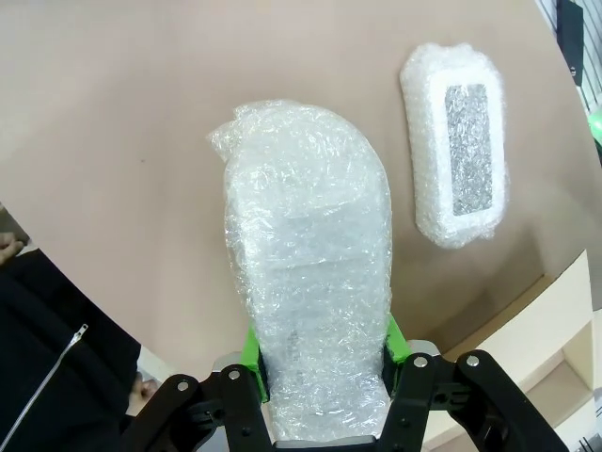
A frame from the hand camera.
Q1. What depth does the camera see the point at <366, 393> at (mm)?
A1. 126

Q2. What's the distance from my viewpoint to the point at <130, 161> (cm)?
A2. 28.4

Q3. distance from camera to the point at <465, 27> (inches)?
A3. 9.9

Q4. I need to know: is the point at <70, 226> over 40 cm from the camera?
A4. No.

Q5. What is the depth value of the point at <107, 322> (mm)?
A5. 484

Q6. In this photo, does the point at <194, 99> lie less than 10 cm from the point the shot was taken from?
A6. No.

